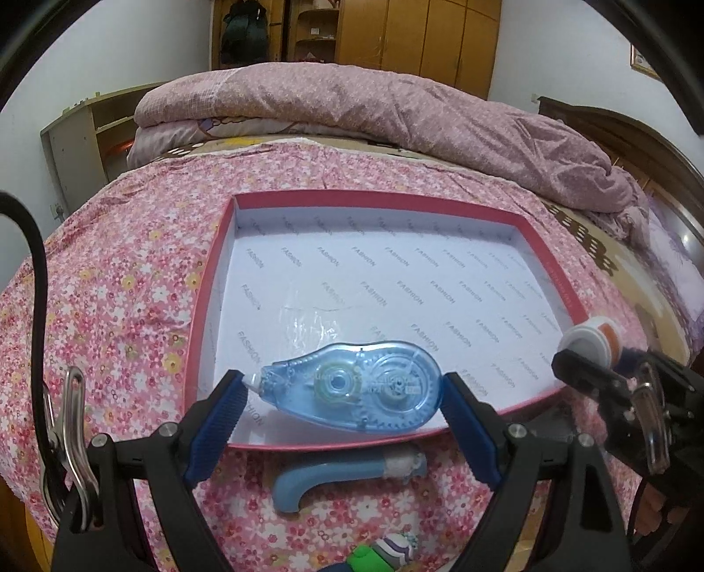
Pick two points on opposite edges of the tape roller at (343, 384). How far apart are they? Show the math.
Real size ≈ 3.6 cm
Opposite edges: (341, 429), (345, 342)
Apparent size = √((345 - 341)² + (429 - 342)²) = 87 px
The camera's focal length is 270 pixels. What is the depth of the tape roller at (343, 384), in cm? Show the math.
Distance = focal length × real size / apparent size = 270 × 3.6 / 87 = 11.2 cm
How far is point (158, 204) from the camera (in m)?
0.253
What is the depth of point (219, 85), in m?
0.467
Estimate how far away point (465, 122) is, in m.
0.521
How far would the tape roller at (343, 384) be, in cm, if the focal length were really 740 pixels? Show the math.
Distance = focal length × real size / apparent size = 740 × 3.6 / 87 = 30.6 cm
